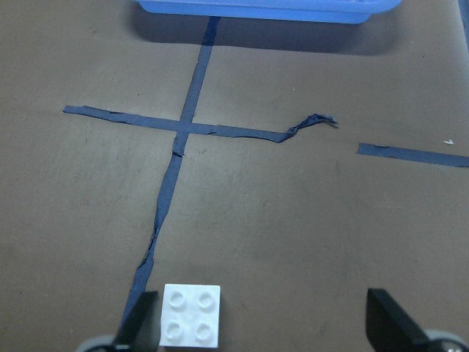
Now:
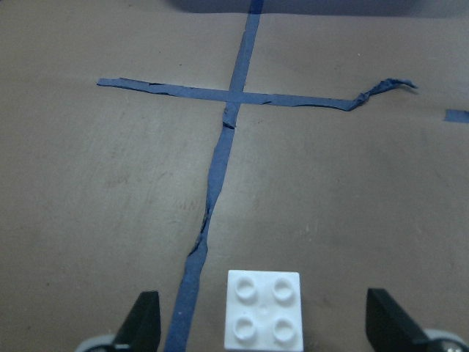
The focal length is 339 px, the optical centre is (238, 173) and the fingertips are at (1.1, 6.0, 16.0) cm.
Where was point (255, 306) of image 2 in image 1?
[183, 313]
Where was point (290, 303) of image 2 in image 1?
[210, 310]
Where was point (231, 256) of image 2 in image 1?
[172, 269]
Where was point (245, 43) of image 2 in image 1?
[196, 75]
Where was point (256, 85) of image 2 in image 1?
[204, 116]
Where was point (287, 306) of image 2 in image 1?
[208, 312]
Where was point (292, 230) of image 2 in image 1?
[223, 247]
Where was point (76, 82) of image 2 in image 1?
[44, 109]
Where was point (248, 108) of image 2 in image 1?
[195, 138]
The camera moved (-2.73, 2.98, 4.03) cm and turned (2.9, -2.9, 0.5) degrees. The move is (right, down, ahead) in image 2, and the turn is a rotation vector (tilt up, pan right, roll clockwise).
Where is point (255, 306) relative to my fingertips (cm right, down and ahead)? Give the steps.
In image 1: (183, 313)
Lens distortion: small
With the camera's turn undone = (183, 313) rotated by (-2.9, 2.9, -0.5) degrees = (201, 333)
Shift in x = 201 - 255 = -54 px
Pixels from centre = 201 - 238 = -37 px
Depth = (focal length × move right - pixels from centre × move ahead) / shift = (339 × (-2.73) - (-37) × 4.03) / (-54) = (-925.47 - (-149.11)) / (-54) = -776.36 / (-54) = 14.4 cm
Right of the camera = (x - centre x) × depth / focal length = (255 - 238) × 14.4 / 339 = 0.7 cm
Down from the camera = (y - centre y) × depth / focal length = (306 - 173) × 14.4 / 339 = 5.6 cm
From the fingertips = (right, down, depth) - fingertips = (0.7, 5.6, 14.4) - (1.1, 6.0, 16.0) = (-0.4, -0.4, -1.6) cm
Is that point where the fingertips would close? yes
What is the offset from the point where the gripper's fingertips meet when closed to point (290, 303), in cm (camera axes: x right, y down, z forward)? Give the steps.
In image 1: (210, 310)
Lens distortion: small
With the camera's turn undone = (210, 310) rotated by (-2.9, 2.9, -0.5) degrees = (228, 330)
Shift in x = 228 - 290 = -62 px
Pixels from centre = 228 - 238 = -10 px
Depth = (focal length × move right - pixels from centre × move ahead) / shift = (339 × (-2.73) - (-10) × 4.03) / (-62) = (-925.47 - (-40.3)) / (-62) = -885.17 / (-62) = 14.3 cm
Right of the camera = (x - centre x) × depth / focal length = (290 - 238) × 14.3 / 339 = 2.2 cm
Down from the camera = (y - centre y) × depth / focal length = (303 - 173) × 14.3 / 339 = 5.5 cm
From the fingertips = (right, down, depth) - fingertips = (2.2, 5.5, 14.3) - (1.1, 6.0, 16.0) = (1.1, -0.5, -1.7) cm
Is that point where the fingertips would close? yes
